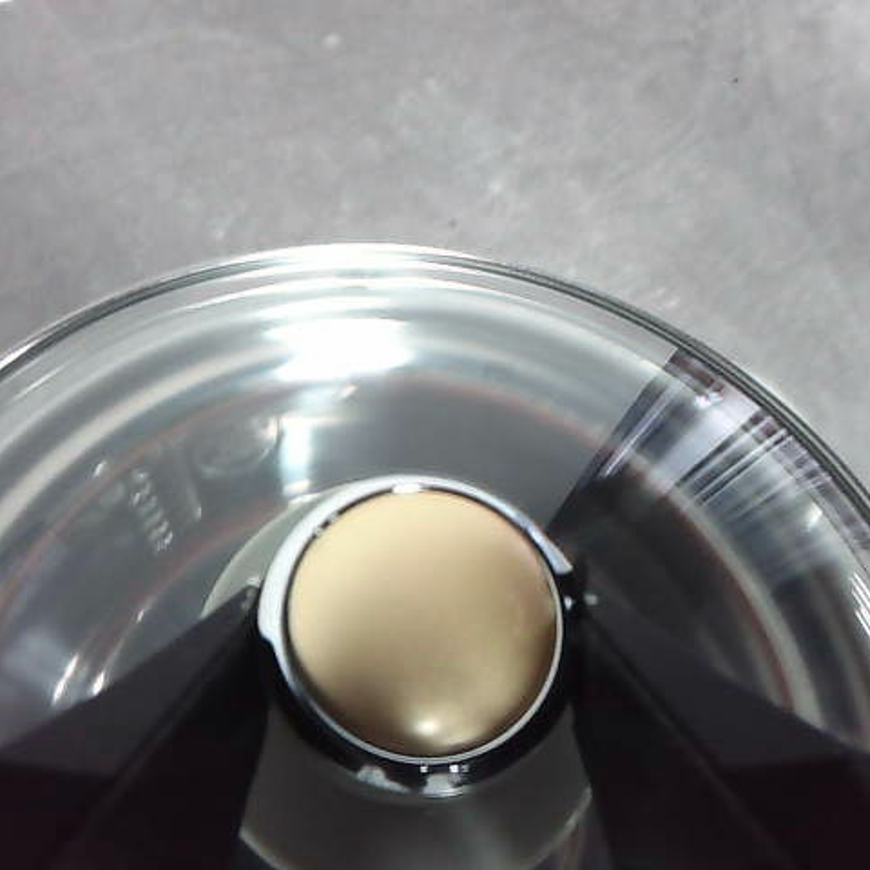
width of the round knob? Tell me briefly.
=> Around 36 mm, I'd say.
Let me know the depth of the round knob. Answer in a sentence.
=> It's about 109 mm away.
